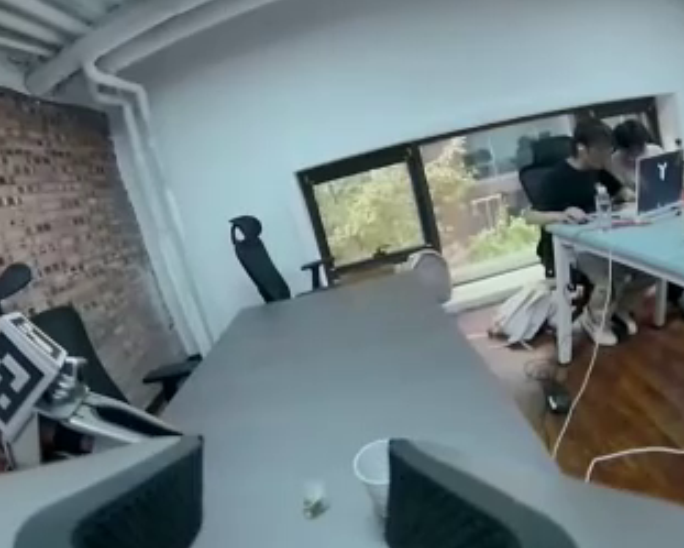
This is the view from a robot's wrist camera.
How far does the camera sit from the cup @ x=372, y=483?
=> About 37 centimetres
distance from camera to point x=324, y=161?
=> About 231 centimetres
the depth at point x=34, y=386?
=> About 18 centimetres
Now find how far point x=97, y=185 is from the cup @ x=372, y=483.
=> About 252 centimetres
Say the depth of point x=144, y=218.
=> About 234 centimetres
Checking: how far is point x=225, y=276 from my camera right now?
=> About 244 centimetres
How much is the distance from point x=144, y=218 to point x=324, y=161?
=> About 150 centimetres
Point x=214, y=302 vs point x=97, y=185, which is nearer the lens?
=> Point x=97, y=185
